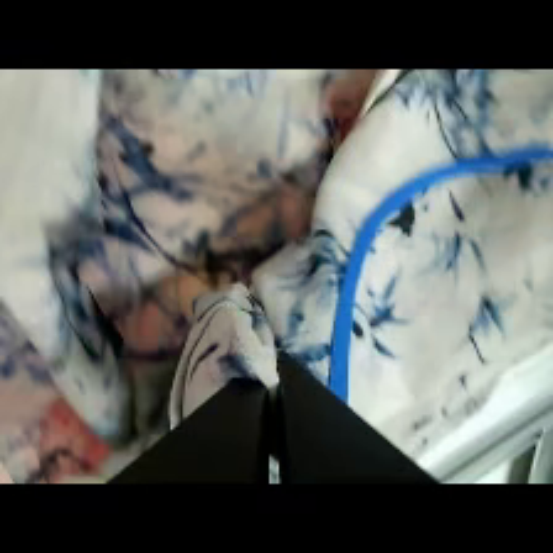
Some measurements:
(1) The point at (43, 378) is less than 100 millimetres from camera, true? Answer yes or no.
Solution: no
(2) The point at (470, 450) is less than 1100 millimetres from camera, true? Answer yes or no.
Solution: yes
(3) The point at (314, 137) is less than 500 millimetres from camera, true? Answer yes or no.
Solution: yes
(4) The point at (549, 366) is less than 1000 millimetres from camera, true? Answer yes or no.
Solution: yes
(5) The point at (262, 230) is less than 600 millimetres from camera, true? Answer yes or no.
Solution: yes
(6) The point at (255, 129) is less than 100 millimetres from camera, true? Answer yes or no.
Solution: no
